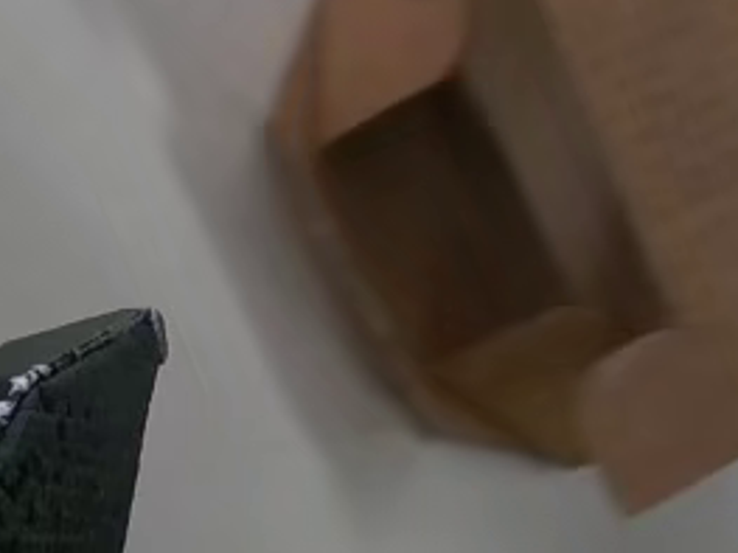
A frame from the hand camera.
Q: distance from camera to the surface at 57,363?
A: 8.0 centimeters
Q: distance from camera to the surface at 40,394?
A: 7.5 centimeters
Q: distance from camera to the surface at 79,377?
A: 8.2 centimeters
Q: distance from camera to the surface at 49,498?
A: 7.6 centimeters
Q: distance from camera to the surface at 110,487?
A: 9.0 centimeters
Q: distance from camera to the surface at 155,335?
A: 10.3 centimeters
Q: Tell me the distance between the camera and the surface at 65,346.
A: 8.4 centimeters
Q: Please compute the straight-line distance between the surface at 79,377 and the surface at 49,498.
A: 1.0 centimeters
